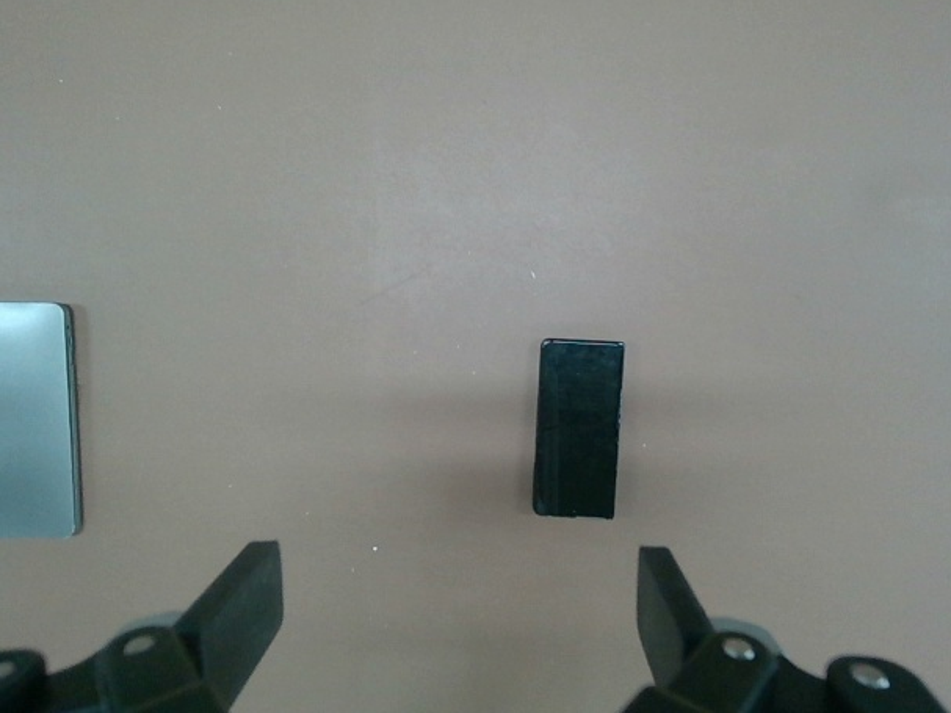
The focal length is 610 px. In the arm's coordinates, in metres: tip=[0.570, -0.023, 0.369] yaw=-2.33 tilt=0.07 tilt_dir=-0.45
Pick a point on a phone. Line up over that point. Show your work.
Phone: pixel (577, 428)
Going straight down, the gripper lands at: (498, 386)
Offset right in the picture ≈ 0.068 m
Offset up in the picture ≈ -0.036 m
Picture right, in the arm's axes = (cos(yaw), sin(yaw)) = (cos(-2.33), sin(-2.33)) = (-0.688, -0.725)
Picture up, in the arm's axes = (-sin(yaw), cos(yaw)) = (0.725, -0.688)
Move = offset right · picture right + offset up · picture up = 0.068 · (-0.688, -0.725) + (-0.036) · (0.725, -0.688) = (-0.073, -0.025) m
Target = tip + move = (0.570, -0.023) + (-0.073, -0.025) = (0.497, -0.048) m
Distance to move = √((-0.073)² + (-0.025)²) = 0.077 m
Lined up before the move (within 0.02 m)? 0.077 ≥ 0.02, so no
